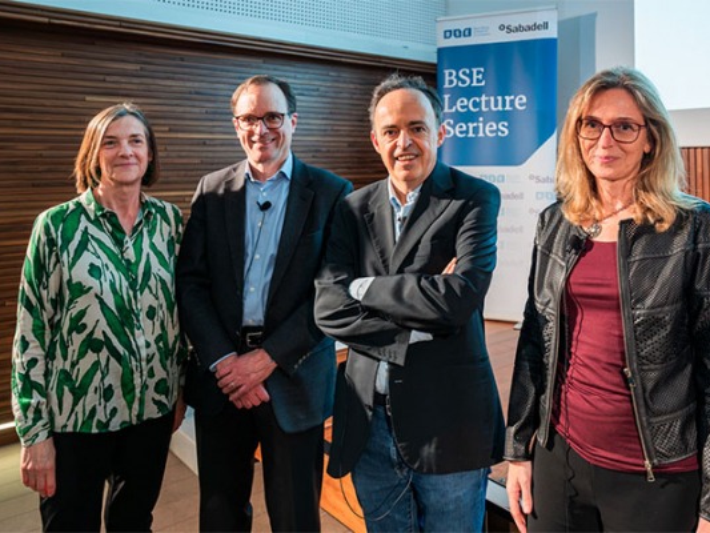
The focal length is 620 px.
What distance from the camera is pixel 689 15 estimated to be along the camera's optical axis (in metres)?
4.70

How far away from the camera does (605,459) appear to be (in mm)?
1420

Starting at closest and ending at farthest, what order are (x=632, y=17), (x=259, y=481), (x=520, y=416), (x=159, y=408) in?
(x=520, y=416)
(x=159, y=408)
(x=259, y=481)
(x=632, y=17)

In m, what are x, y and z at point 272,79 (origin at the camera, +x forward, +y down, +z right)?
(2.12, -0.64, -0.28)

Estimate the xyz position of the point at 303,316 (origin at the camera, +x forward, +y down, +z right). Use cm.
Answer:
(204, 16, -17)

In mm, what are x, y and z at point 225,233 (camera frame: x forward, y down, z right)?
(2129, -111, -440)

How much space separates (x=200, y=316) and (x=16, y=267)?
3.13 m

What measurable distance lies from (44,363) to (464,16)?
5655 mm

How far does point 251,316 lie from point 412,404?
70 cm

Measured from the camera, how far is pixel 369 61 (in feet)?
21.3

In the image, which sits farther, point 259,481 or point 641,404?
point 259,481

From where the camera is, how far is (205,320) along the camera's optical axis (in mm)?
2047

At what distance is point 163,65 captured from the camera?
5157mm

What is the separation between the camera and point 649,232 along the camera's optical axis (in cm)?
140

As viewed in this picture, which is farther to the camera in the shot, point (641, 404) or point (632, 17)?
point (632, 17)

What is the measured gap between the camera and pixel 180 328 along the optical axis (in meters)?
2.17

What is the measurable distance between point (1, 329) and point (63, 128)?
4.98ft

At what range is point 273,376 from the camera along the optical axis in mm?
2055

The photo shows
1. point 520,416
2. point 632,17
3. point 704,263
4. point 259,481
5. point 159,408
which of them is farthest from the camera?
point 632,17

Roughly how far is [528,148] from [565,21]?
1.55 metres

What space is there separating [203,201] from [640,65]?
4.44m

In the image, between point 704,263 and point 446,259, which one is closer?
point 704,263

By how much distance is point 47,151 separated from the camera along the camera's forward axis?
4.60 m
